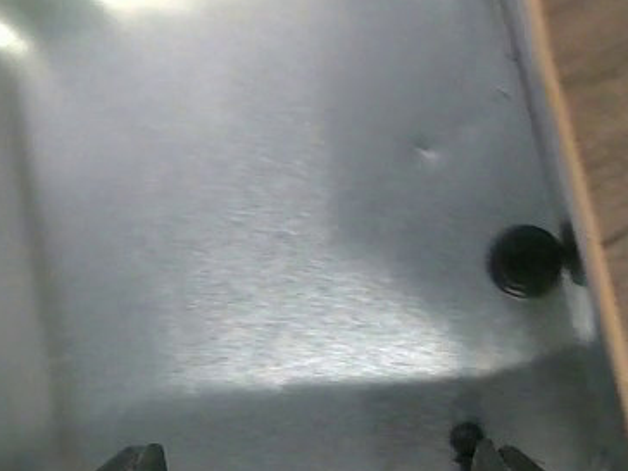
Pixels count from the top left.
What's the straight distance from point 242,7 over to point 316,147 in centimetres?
4.7
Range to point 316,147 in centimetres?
18.4
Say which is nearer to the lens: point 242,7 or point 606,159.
point 606,159
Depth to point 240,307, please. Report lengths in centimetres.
18.6
